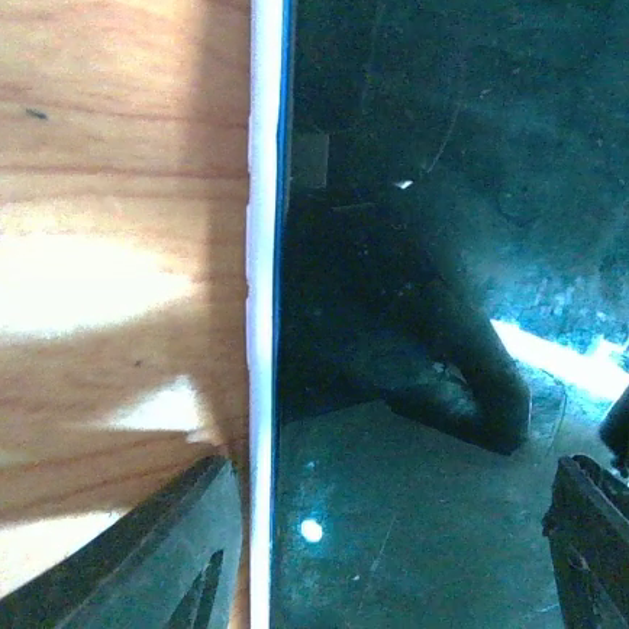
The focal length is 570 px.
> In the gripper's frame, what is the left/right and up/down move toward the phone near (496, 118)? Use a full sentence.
Centering the claw on the phone means moving it 14mm to the right and 59mm up.
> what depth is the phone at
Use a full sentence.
In this image, the depth of the phone is roughly 79mm.
